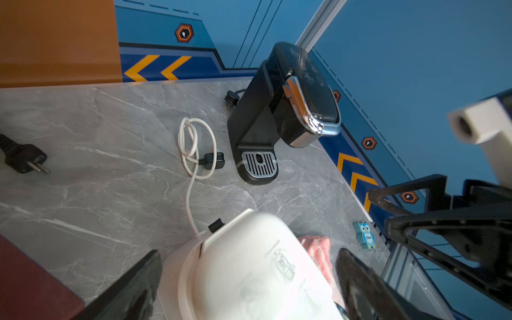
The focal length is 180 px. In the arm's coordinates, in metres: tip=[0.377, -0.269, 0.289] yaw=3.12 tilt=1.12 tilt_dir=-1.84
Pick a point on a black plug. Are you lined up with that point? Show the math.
Black plug: pixel (207, 161)
Spot straight below the gripper: (223, 264)
Error right in the image: about 0.018 m (measured parallel to the ground, though from here the point appears left of the landing spot)
Error up in the image: about 0.199 m
Image right, in the arm's axes = (cos(yaw), sin(yaw)) = (cos(3.12), sin(3.12)) = (-1.000, 0.022)
Image up, in the arm's axes = (-sin(yaw), cos(yaw)) = (-0.022, -1.000)
Move = error right * image right + error up * image up = 0.018 * (-1.000, 0.022) + 0.199 * (-0.022, -1.000) = (-0.022, -0.199) m
New position = tip + move = (0.377, -0.269) + (-0.022, -0.199) = (0.355, -0.468) m
Distance to move = sqrt((-0.022)^2 + (-0.199)^2) = 0.200 m
Lined up (within 0.02 m)? 0.200 >= 0.02, so no
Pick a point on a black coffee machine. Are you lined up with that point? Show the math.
Black coffee machine: pixel (287, 107)
Spot straight below the gripper: (223, 264)
Error right in the image: about 0.110 m
Error up in the image: about 0.237 m
Image right, in the arm's axes = (cos(yaw), sin(yaw)) = (cos(3.12), sin(3.12)) = (-1.000, 0.022)
Image up, in the arm's axes = (-sin(yaw), cos(yaw)) = (-0.022, -1.000)
Move = error right * image right + error up * image up = 0.110 * (-1.000, 0.022) + 0.237 * (-0.022, -1.000) = (-0.115, -0.235) m
New position = tip + move = (0.377, -0.269) + (-0.115, -0.235) = (0.262, -0.504) m
Distance to move = sqrt((-0.115)^2 + (-0.235)^2) = 0.262 m
Lined up (within 0.02 m)? 0.262 >= 0.02, so no
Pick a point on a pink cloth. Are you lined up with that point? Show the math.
Pink cloth: pixel (315, 243)
Spot straight below the gripper: (223, 264)
Error right in the image: about 0.258 m
Error up in the image: about 0.056 m
Image right, in the arm's axes = (cos(yaw), sin(yaw)) = (cos(3.12), sin(3.12)) = (-1.000, 0.022)
Image up, in the arm's axes = (-sin(yaw), cos(yaw)) = (-0.022, -1.000)
Move = error right * image right + error up * image up = 0.258 * (-1.000, 0.022) + 0.056 * (-0.022, -1.000) = (-0.259, -0.050) m
New position = tip + move = (0.377, -0.269) + (-0.259, -0.050) = (0.118, -0.319) m
Distance to move = sqrt((-0.259)^2 + (-0.050)^2) = 0.264 m
Lined up (within 0.02 m)? 0.264 >= 0.02, so no
